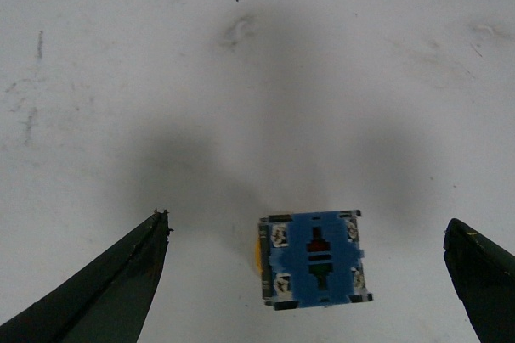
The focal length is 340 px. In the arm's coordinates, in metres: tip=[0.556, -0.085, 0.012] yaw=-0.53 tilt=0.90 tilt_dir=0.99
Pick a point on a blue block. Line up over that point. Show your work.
Blue block: at (314, 258)
Spot straight below the gripper: (295, 221)
Offset right in the picture: about 0.007 m
Offset up in the picture: about -0.012 m
Picture right, in the arm's axes = (cos(yaw), sin(yaw)) = (cos(-0.53), sin(-0.53)) = (0.863, -0.506)
Picture up, in the arm's axes = (-sin(yaw), cos(yaw)) = (0.506, 0.863)
Move = offset right * picture right + offset up * picture up = 0.007 * (0.863, -0.506) + (-0.012) * (0.506, 0.863) = (0.000, -0.014) m
New position = tip + move = (0.556, -0.085) + (0.000, -0.014) = (0.556, -0.099) m
Length of the move = sqrt(0.000^2 + (-0.014)^2) = 0.014 m
Already lined up (within 0.02 m)? 0.014 < 0.02, so yes
